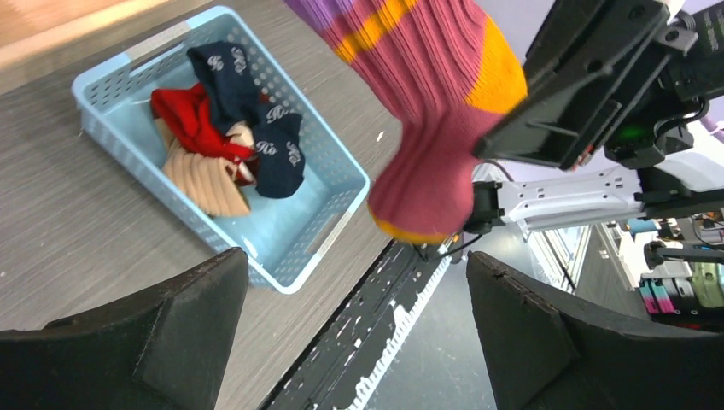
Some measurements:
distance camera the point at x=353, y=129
65 centimeters
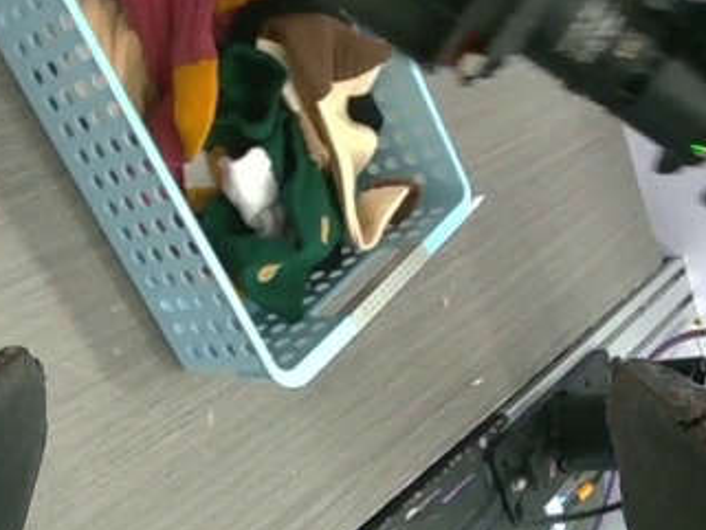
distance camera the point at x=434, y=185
61 centimeters
